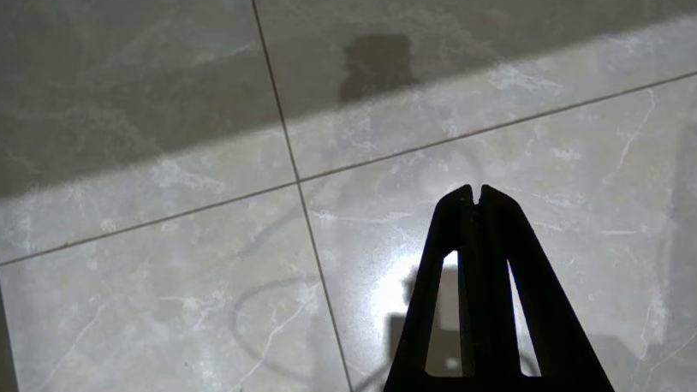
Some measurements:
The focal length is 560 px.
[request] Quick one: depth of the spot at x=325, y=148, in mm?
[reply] 708 millimeters
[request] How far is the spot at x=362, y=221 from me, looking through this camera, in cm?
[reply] 68.2 centimeters
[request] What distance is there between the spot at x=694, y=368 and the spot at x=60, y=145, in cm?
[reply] 81.7 centimeters
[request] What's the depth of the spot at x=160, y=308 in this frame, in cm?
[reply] 69.4 centimeters
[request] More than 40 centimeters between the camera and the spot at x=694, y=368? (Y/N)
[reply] Y
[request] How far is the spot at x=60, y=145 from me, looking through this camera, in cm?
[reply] 75.8 centimeters
